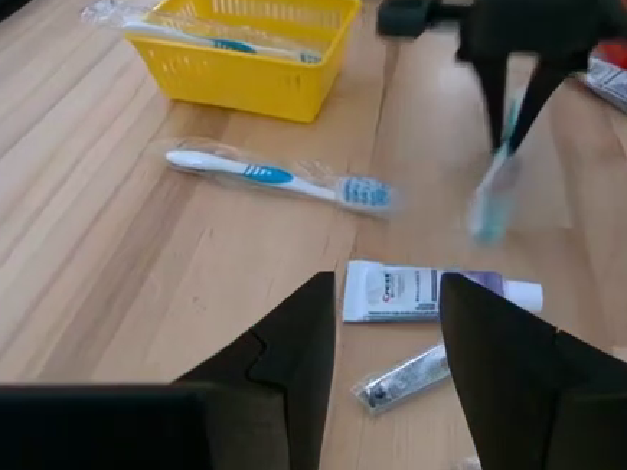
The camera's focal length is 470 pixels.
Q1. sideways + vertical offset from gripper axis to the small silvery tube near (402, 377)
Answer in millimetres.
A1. right by 15 millimetres, down by 88 millimetres

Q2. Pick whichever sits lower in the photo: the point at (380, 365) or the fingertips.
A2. the point at (380, 365)

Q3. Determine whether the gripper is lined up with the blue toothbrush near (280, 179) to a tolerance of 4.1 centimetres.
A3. no

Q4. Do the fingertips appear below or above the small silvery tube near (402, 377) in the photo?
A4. above

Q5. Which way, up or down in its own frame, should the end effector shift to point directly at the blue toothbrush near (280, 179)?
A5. down

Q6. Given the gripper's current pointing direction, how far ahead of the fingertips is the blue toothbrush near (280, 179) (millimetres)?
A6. 193 millimetres

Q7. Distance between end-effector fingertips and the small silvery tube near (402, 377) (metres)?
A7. 0.12 metres

